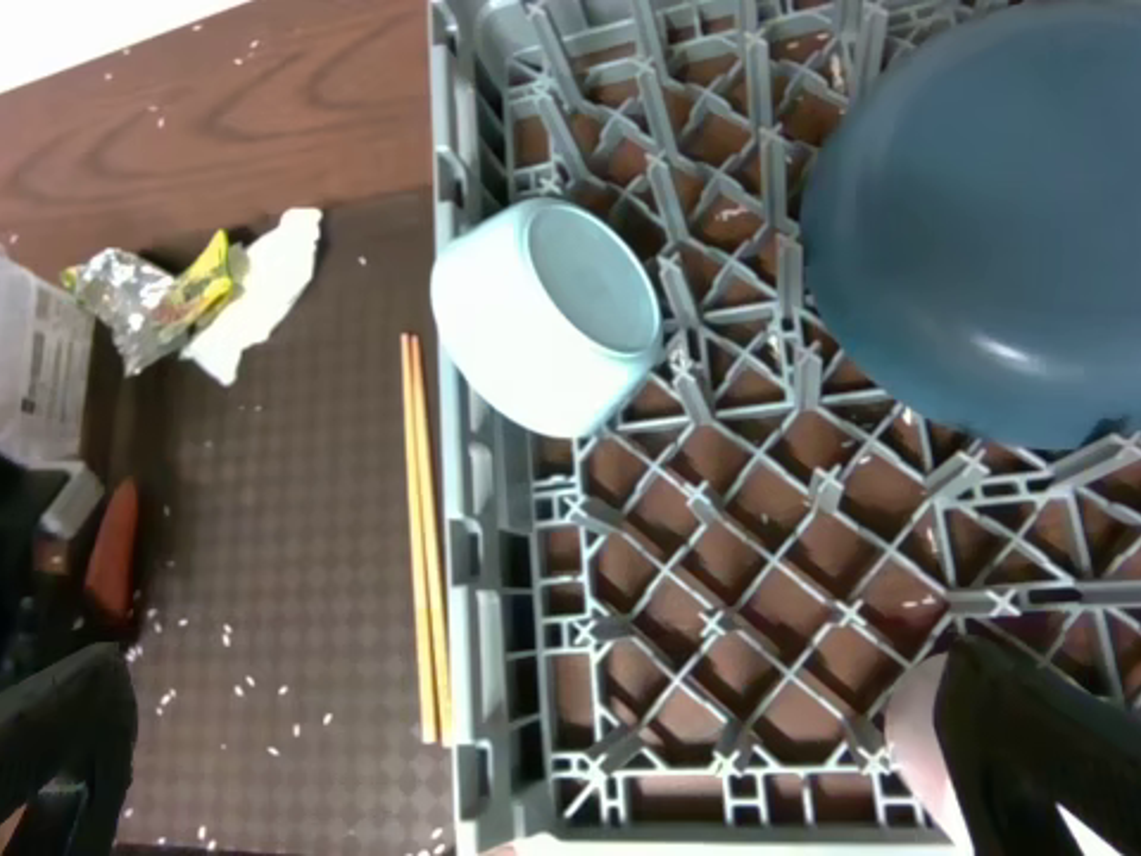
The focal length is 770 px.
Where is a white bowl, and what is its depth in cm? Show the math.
Position in the image: (543, 300)
Endpoints: (466, 234), (626, 393)
Apparent size = √((626 - 466)² + (393 - 234)²) = 226 px
Real size ≈ 10.3 cm
Distance = focal length × real size / apparent size = 770 × 10.3 / 226 = 35.1 cm
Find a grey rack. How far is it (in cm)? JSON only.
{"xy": [612, 115], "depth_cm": 45.7}
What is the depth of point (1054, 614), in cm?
34.1
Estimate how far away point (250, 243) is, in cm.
54.7
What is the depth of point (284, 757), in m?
0.447
